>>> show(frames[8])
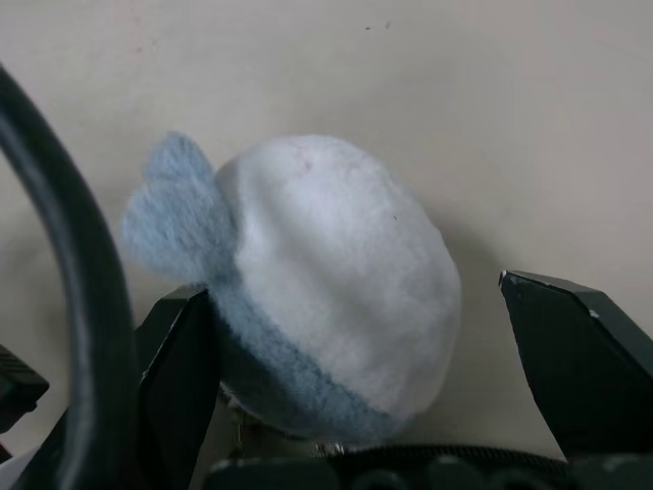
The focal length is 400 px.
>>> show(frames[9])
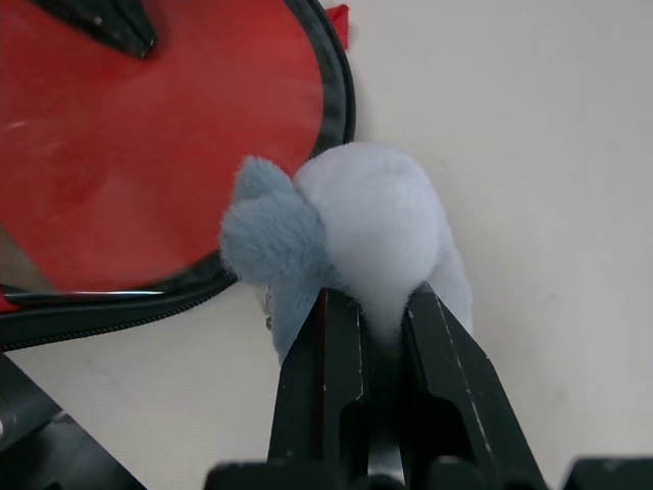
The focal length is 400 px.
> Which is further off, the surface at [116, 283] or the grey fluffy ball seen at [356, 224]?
The surface at [116, 283]
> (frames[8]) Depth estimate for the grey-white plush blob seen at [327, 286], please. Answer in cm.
7.4 centimeters
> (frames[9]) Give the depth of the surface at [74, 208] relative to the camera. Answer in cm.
14.4 centimeters
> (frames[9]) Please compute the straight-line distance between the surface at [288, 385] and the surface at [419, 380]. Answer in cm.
2.1 centimeters
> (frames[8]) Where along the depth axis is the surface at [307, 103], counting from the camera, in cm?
16.3 centimeters
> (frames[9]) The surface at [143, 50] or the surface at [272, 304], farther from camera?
The surface at [143, 50]
